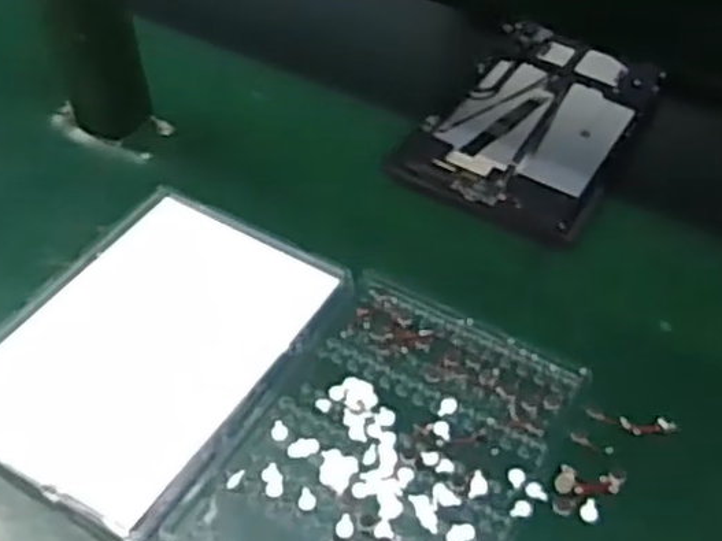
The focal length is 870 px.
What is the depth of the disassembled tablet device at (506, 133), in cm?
73.0
